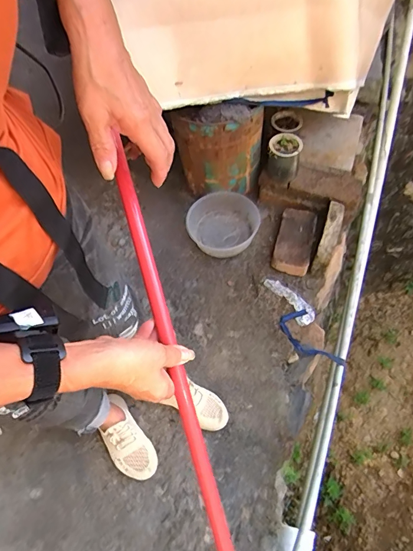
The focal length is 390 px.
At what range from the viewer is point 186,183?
1.485 m

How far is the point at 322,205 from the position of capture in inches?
51.77

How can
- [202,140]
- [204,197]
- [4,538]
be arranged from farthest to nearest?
[204,197] > [202,140] > [4,538]

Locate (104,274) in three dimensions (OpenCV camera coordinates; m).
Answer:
(-0.160, -0.001, 0.630)

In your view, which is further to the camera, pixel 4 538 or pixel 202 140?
pixel 202 140

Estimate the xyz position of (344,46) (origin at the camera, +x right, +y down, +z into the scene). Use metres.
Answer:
(0.386, -0.634, 1.101)

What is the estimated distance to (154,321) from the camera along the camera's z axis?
47.0cm

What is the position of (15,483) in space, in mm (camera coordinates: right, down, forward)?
(-493, 542, 1015)

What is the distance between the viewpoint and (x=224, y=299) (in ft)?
4.106

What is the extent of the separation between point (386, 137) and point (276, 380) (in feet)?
4.419

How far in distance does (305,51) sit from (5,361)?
1.135m

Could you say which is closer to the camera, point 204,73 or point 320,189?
point 204,73

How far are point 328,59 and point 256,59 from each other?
0.665ft

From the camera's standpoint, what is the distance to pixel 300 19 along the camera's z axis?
1.066m

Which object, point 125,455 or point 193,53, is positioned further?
point 193,53

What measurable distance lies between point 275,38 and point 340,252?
2.262 feet

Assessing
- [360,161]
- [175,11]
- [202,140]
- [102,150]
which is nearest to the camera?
[102,150]

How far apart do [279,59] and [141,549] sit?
133.1 centimetres

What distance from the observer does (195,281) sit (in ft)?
4.287

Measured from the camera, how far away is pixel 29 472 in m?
1.029

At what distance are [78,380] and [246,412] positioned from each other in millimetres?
812

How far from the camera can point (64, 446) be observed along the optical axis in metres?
1.045

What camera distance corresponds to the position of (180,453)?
101.5 cm
